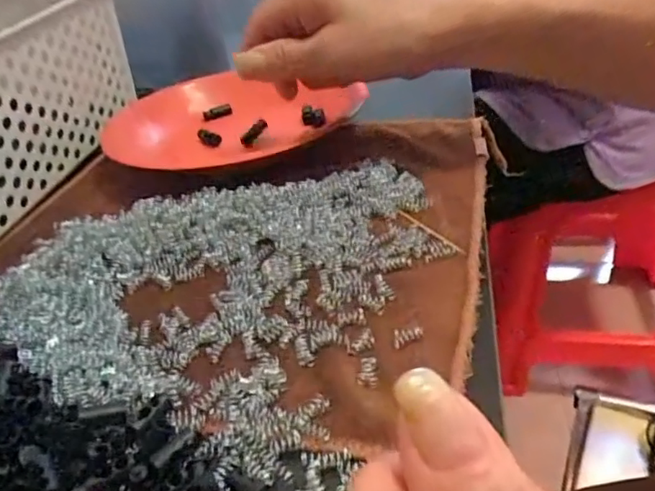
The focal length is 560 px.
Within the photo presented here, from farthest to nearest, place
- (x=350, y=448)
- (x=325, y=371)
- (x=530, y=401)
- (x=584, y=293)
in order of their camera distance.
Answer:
(x=584, y=293) > (x=530, y=401) > (x=325, y=371) > (x=350, y=448)

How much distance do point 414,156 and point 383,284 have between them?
0.431 ft

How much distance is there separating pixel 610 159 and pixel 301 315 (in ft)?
2.12

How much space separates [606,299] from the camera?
1.34m

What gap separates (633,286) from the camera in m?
1.31

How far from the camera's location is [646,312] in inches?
51.17

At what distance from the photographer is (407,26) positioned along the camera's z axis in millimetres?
310

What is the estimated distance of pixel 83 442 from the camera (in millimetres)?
212

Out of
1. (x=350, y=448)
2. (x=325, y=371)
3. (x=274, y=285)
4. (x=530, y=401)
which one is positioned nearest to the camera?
(x=350, y=448)

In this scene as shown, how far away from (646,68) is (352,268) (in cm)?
20.5

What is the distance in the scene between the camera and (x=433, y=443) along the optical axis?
113 millimetres

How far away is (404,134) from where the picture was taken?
40.1 cm

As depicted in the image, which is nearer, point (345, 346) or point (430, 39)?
point (345, 346)

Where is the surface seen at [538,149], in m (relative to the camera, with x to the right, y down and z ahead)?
(0.290, -0.132, 0.770)

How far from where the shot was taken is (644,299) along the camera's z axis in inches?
51.24

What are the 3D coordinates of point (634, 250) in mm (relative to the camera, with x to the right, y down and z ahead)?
(707, 12, 1294)

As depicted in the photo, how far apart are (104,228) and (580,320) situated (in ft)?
4.26

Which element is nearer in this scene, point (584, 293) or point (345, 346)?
point (345, 346)

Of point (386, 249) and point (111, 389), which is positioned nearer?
point (111, 389)

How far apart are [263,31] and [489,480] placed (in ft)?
1.00

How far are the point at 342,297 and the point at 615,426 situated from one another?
1.804 ft

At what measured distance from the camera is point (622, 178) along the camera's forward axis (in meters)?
0.76

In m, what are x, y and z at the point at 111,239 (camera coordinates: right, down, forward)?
(-0.124, -0.004, 0.324)
